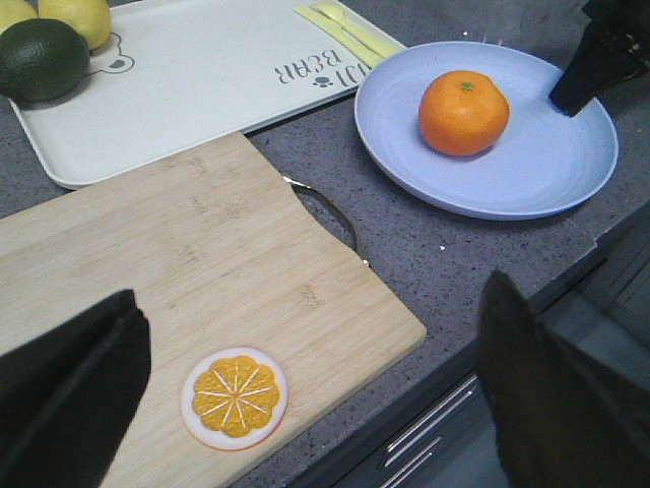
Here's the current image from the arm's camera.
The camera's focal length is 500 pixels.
For this image, determine the depth of the spot at x=313, y=401. (in cm) It's roughly 28.2 cm from the lens.
Which is closer: the spot at x=631, y=117, the spot at x=569, y=183? That would be the spot at x=569, y=183.
depth of the spot at x=302, y=211
(in cm) The camera is 37.5 cm from the spot at x=302, y=211.
